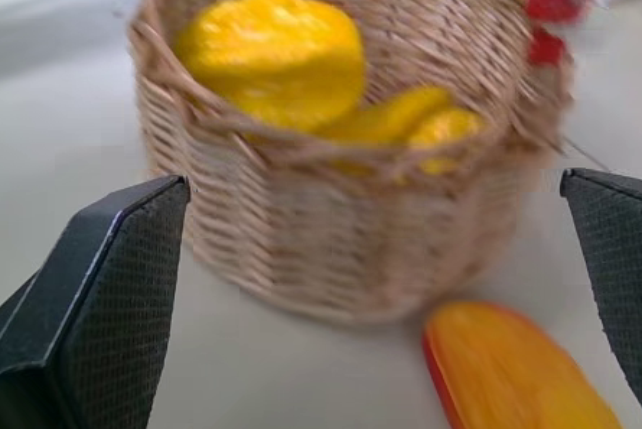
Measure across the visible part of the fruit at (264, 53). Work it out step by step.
True span: about 8.6 cm
Endpoints: (184, 30), (364, 83)
Apparent span = sqrt((364 - 184)^2 + (83 - 30)^2) = 188 px
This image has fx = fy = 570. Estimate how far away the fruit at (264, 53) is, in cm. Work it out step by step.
Distance from the camera = focal length * true span / apparent span = 570 * 8.6 / 188 = 26.1 cm
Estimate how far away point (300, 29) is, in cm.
25.2
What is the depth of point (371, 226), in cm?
19.3
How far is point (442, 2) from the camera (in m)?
0.307
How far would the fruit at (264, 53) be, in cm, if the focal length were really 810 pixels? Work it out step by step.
Distance from the camera = focal length * true span / apparent span = 810 * 8.6 / 188 = 37.1 cm
